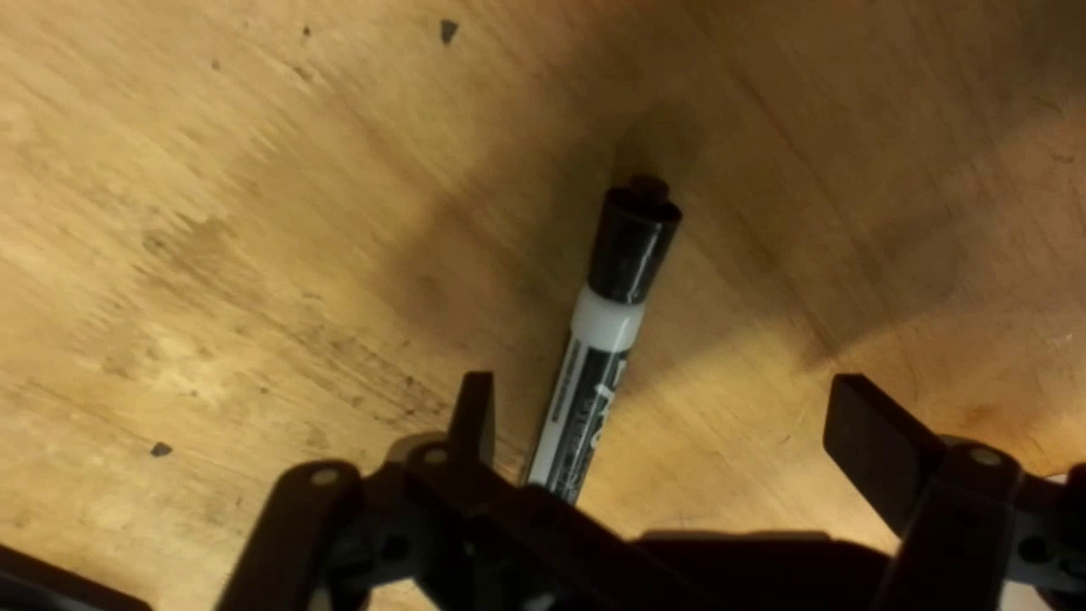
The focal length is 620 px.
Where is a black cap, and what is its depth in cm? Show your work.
Location: (639, 217)
Edges: (618, 301), (651, 176)
Apparent span = √((651 − 618)² + (301 − 176)²) = 129 px
Real span ≈ 3.0 cm
Depth = focal length × real span / apparent span = 620 × 3.0 / 129 = 14.4 cm
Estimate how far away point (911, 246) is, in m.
0.166
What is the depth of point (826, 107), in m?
0.143
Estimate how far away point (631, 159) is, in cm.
14.6
